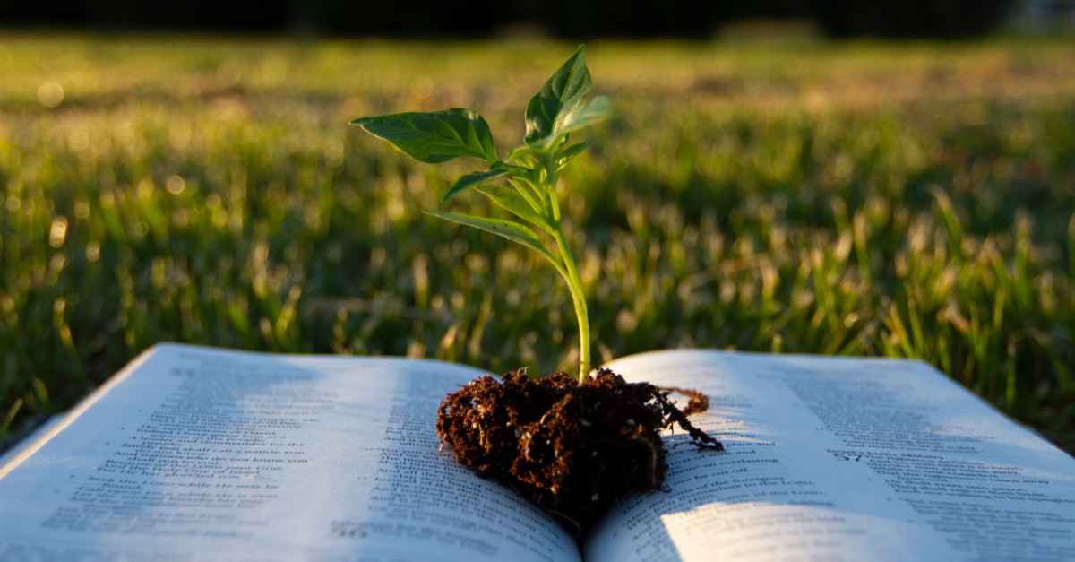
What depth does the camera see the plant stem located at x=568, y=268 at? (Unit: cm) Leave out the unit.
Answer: 47.7
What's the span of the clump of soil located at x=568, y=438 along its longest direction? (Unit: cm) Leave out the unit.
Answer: 9.4
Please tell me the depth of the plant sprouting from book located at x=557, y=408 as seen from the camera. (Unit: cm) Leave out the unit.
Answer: 45.2
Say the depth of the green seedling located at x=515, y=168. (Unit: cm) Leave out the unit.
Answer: 44.3
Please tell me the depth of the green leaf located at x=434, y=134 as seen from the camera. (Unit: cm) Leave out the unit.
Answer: 45.1
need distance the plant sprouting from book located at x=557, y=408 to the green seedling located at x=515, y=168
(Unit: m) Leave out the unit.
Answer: 0.079
